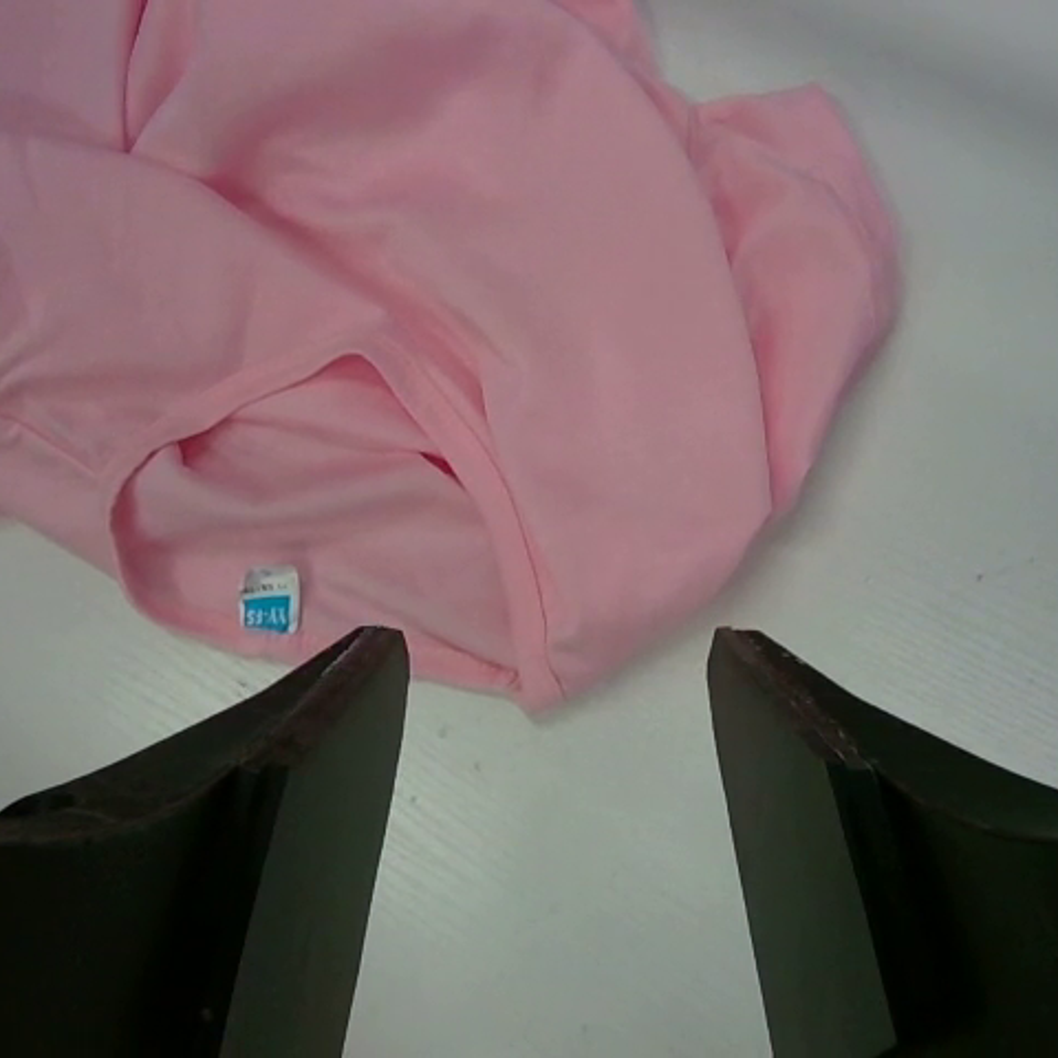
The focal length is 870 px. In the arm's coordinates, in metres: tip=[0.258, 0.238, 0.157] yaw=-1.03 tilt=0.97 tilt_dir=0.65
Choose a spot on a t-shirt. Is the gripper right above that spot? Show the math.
T-shirt: at (521, 289)
Spot straight below the gripper: (625, 633)
Gap right in the picture ~ -0.036 m
Gap up in the picture ~ 0.117 m
Picture right, in the arm's axes = (cos(yaw), sin(yaw)) = (cos(-1.03), sin(-1.03)) = (0.515, -0.857)
Picture up, in the arm's axes = (-sin(yaw), cos(yaw)) = (0.857, 0.515)
Move = gap right * picture right + gap up * picture up = -0.036 * (0.515, -0.857) + 0.117 * (0.857, 0.515) = (0.082, 0.091) m
Goal = tip + move = (0.258, 0.238) + (0.082, 0.091) = (0.340, 0.329) m
Length of the move = sqrt(0.082**2 + 0.091**2) = 0.122 m
Lined up (within 0.02 m)? 0.122 >= 0.02, so no
